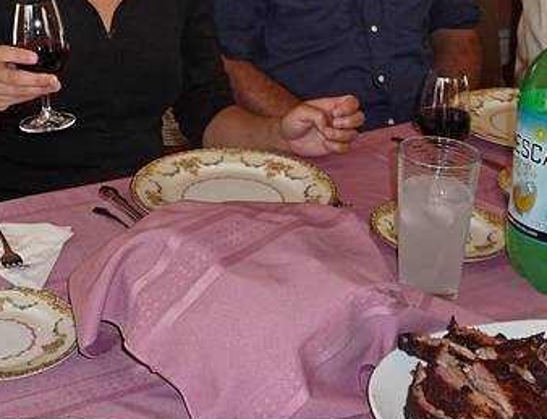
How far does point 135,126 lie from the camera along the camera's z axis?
2088 mm

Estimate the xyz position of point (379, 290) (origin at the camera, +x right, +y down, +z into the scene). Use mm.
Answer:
(101, 77, 1097)

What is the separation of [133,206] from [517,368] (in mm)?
666

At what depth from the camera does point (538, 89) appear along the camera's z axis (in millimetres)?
1330

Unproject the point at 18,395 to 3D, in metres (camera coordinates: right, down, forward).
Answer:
(-0.25, 0.19, 1.10)

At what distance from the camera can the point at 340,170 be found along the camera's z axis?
1.71 metres

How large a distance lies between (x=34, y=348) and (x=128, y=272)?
14 cm

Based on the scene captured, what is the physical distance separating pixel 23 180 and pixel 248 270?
1033 mm

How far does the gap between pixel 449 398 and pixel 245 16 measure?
61.3 inches

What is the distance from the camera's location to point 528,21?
2725 millimetres

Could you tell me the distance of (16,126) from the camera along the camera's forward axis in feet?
6.54

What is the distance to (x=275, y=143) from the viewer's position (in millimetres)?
1890

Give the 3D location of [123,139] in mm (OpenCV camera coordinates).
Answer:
(-281, -130, 2070)

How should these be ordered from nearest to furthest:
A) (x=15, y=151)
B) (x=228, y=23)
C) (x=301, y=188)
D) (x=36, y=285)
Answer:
(x=36, y=285) < (x=301, y=188) < (x=15, y=151) < (x=228, y=23)

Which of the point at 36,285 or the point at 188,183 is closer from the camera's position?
the point at 36,285

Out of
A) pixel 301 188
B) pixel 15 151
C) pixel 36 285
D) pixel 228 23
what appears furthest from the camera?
pixel 228 23

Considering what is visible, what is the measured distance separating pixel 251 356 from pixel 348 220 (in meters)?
0.25

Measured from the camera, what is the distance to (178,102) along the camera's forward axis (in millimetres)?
2204

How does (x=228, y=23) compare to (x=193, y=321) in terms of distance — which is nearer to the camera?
(x=193, y=321)

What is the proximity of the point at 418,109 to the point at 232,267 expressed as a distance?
0.71 metres

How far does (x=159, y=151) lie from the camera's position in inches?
83.3

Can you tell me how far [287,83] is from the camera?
250 cm

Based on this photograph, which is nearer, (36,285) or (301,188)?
(36,285)
